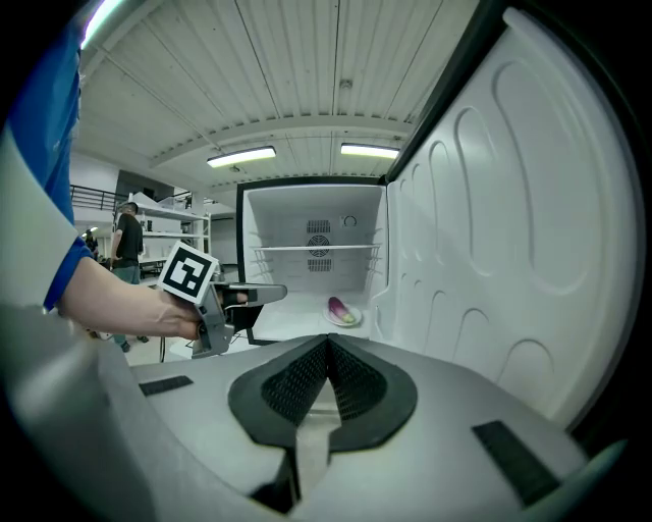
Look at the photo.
Q1. In terms of distance to the camera, which is greater: the point at (418, 315) or the point at (199, 237)? Return JSON.
A1. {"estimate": "point at (199, 237)"}

Q2. In terms of distance to the camera, which is greater: the point at (243, 159) or the point at (208, 170)? Return JSON.
A2. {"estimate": "point at (208, 170)"}

Q3. In terms of distance to the camera, which is greater: the point at (226, 219) or the point at (451, 152)? Return JSON.
A3. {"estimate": "point at (226, 219)"}

Q4. Please tell me the depth of the point at (194, 179) as seen from the camera. (in metres) Return JSON.
A4. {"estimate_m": 2.71}

Q5. If I drew a straight line from the point at (418, 315) to the point at (199, 237), how long would it be? (in metres) Return JSON.
A5. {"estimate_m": 4.13}

Q6. Roughly how far is the point at (226, 219) from the point at (451, 152) in the actual scene? (in metres) Return JSON.
A6. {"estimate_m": 4.82}

Q7. Not the pixel distance, the real one: how far is the point at (194, 179) from the point at (243, 159)? (in metres) Return JSON.
A7. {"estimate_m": 2.03}

